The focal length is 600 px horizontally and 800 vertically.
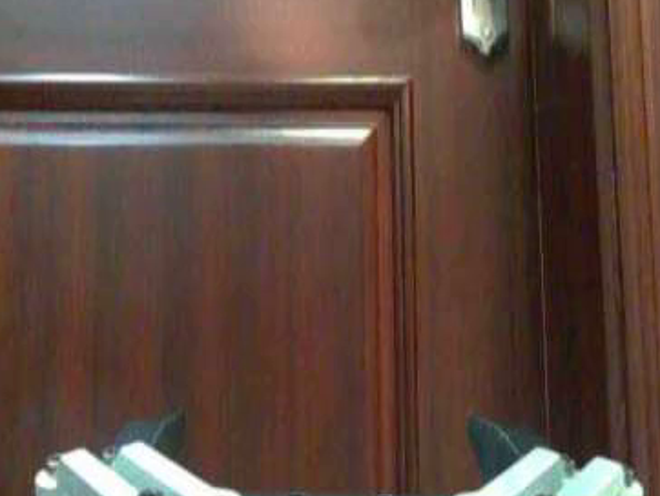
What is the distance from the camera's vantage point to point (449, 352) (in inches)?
21.40

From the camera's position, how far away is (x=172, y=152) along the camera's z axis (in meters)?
0.528

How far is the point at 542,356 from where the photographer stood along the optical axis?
1.773 ft

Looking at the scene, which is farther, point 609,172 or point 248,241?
point 248,241

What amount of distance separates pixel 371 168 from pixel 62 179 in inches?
10.90

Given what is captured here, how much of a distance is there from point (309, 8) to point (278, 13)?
0.096ft

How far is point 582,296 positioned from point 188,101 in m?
0.356

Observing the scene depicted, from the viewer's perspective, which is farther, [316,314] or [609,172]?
[316,314]

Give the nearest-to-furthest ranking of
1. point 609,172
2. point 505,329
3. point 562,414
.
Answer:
point 609,172, point 562,414, point 505,329

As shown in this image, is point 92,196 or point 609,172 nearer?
point 609,172

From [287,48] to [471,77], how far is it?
0.568 feet

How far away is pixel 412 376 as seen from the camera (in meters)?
0.540

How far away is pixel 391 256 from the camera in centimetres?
54.5

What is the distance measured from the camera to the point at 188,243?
526mm

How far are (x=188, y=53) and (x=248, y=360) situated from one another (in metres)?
0.215

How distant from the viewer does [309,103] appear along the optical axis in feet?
1.786

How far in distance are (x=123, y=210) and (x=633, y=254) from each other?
414mm

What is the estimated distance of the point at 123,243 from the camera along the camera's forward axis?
1.703ft

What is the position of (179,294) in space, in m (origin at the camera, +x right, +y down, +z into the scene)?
(-0.133, 0.031, 0.522)

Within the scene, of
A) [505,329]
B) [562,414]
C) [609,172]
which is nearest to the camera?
[609,172]

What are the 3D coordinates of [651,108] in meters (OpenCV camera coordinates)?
(0.239, -0.078, 0.453)

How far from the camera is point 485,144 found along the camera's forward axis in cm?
55.9

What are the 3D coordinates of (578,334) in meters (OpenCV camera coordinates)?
(0.200, 0.052, 0.491)
